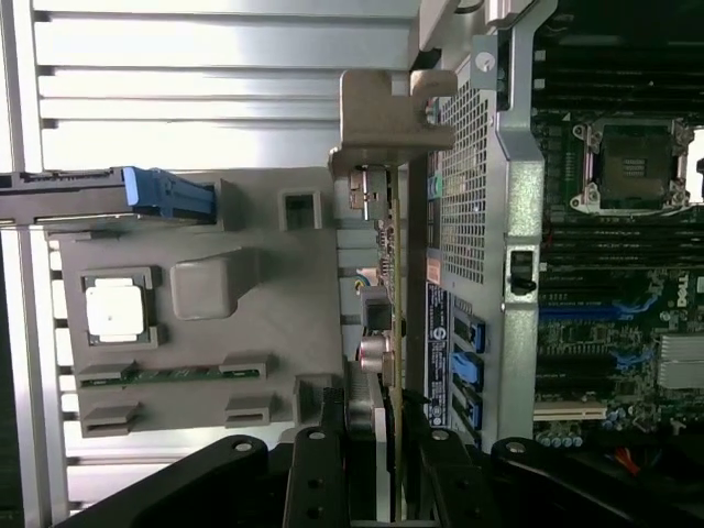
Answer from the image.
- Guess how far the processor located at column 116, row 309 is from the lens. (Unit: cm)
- The camera is 33.1 centimeters from the processor located at column 116, row 309.
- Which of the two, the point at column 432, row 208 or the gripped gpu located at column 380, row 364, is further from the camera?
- That would be the point at column 432, row 208.
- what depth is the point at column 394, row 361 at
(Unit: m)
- Somewhere near 0.130 meters.
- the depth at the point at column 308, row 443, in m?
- Approximately 0.102 meters.
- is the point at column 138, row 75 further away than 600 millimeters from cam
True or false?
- false
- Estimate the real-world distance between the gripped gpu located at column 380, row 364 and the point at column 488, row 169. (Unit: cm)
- Somewhere around 12.3 centimeters.
